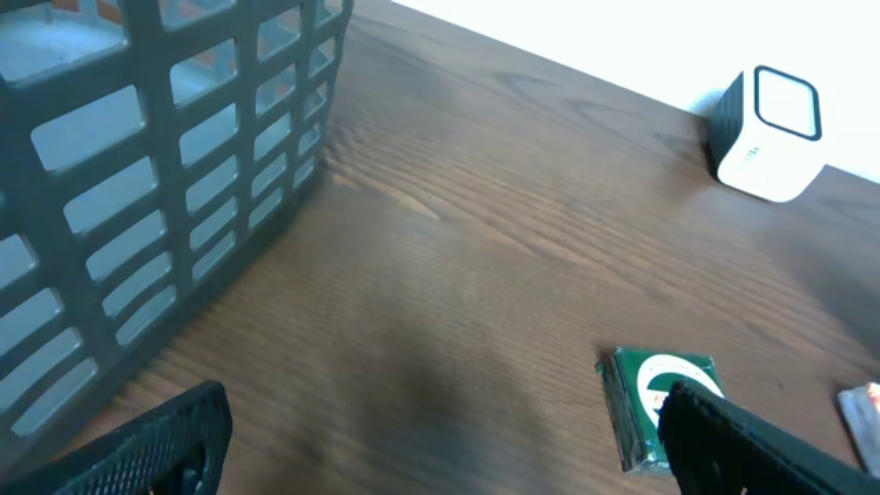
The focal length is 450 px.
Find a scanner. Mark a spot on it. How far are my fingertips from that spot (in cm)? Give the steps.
Where the fingertips would meet: pixel (439, 406), depth ≈ 9.5 cm
Scanner: pixel (770, 131), depth ≈ 42.4 cm
Ahead = object depth - fingertip depth = 42.4 - 9.5 = 32.9 cm
Right of the fingertips ≈ 31.4 cm
Down from the fingertips ≈ -14.6 cm
Straight-line distance = √(ahead² + right² + down²) = √(32.9² + 31.4² + (-14.6)²) = 47.8 cm
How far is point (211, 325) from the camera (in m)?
0.23
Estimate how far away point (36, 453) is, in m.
0.15
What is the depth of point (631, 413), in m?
0.23
